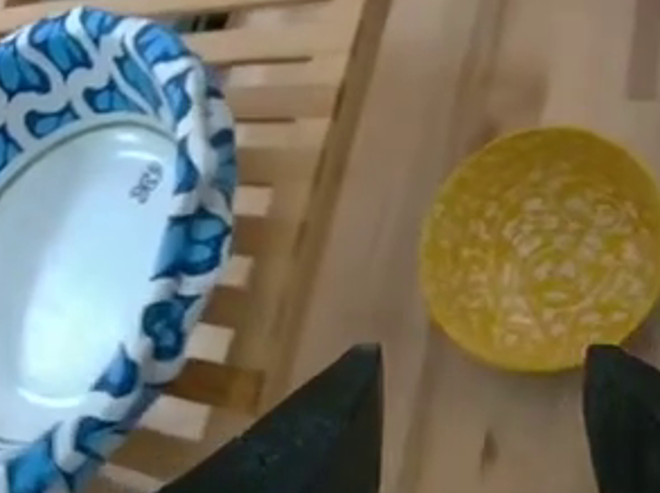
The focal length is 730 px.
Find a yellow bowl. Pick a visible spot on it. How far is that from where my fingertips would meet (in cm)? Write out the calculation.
Where the fingertips would meet: pixel (486, 376), depth ≈ 11.0 cm
Yellow bowl: pixel (543, 253), depth ≈ 38.8 cm
Ahead = object depth - fingertip depth = 38.8 - 11.0 = 27.8 cm
Right of the fingertips ≈ 5.6 cm
Down from the fingertips ≈ -1.6 cm
Distance = √(ahead² + right² + down²) = √(27.8² + 5.6² + (-1.6)²) = 28.4 cm
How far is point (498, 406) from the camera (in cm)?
37.7
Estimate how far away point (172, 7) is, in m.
0.328
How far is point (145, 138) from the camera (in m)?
0.285
